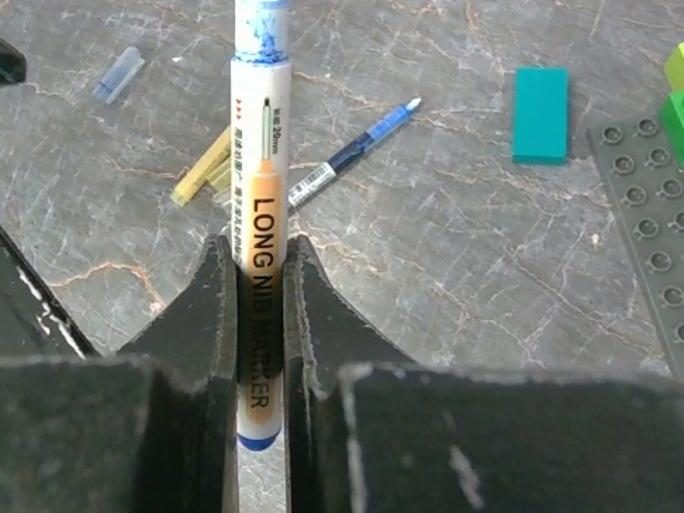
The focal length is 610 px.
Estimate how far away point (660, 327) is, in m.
0.265
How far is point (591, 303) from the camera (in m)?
0.284
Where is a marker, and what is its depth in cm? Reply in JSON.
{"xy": [259, 68], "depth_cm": 10.7}
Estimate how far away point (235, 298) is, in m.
0.103
